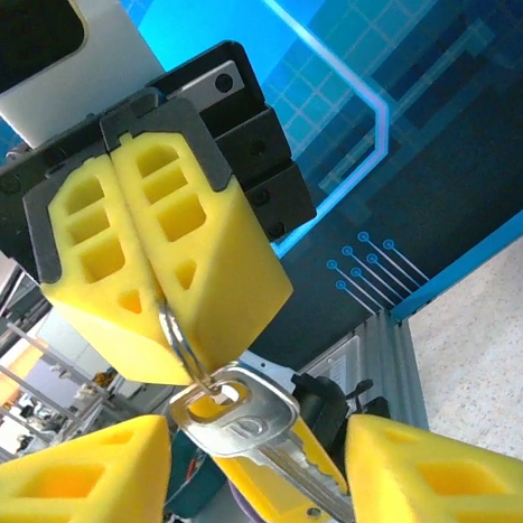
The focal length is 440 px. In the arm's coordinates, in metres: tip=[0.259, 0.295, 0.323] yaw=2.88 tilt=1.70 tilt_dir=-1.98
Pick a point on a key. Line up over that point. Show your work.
Key: pixel (250, 426)
Spot straight below the gripper: (256, 436)
Gap right in the image ≈ 0.004 m
Gap up in the image ≈ -0.007 m (as if seen from straight overhead; perspective puts the point's pixel above the landing spot)
Image right, in the arm's axes = (cos(yaw), sin(yaw)) = (cos(2.88), sin(2.88)) = (-0.966, 0.259)
Image up, in the arm's axes = (-sin(yaw), cos(yaw)) = (-0.259, -0.966)
Move = gap right × image right + gap up × image up = 0.004 × (-0.966, 0.259) + (-0.007) × (-0.259, -0.966) = (-0.002, 0.008) m
New position = tip + move = (0.259, 0.295) + (-0.002, 0.008) = (0.257, 0.303) m
Length of the move = √((-0.002)² + 0.008²) = 0.008 m
Lined up to begin with (within 0.02 m)? 0.008 < 0.02, so yes
